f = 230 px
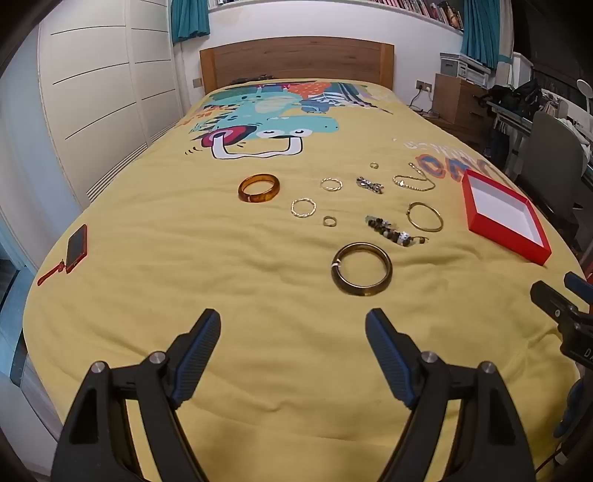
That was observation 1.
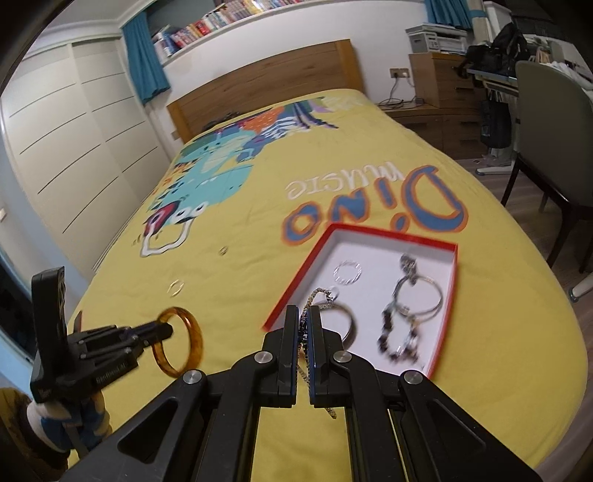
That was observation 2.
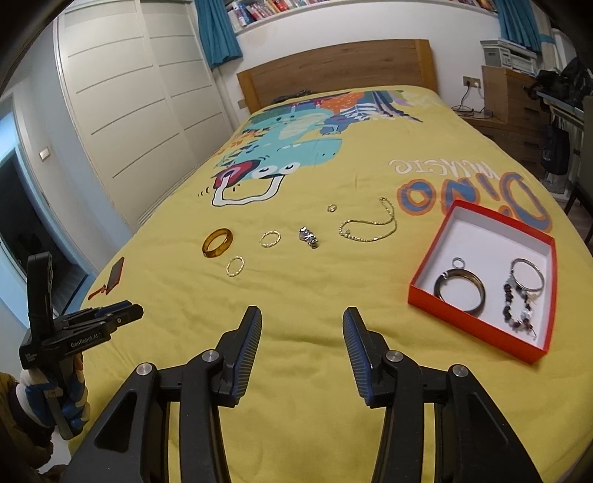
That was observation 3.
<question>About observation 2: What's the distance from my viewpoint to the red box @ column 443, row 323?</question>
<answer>I'd say 21.4 centimeters.</answer>
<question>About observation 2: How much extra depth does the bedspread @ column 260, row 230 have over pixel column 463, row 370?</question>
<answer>28.1 centimeters.</answer>
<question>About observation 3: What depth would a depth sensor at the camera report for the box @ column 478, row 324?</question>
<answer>About 18.2 centimeters.</answer>
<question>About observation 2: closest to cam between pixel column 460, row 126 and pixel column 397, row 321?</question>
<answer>Pixel column 397, row 321 is closer.</answer>
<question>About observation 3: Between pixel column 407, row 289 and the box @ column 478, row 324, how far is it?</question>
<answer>That's roughly 10.8 centimeters.</answer>
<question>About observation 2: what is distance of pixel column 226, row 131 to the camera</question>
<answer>Maybe 128.9 centimeters.</answer>
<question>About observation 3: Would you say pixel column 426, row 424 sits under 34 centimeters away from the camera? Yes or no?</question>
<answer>yes</answer>
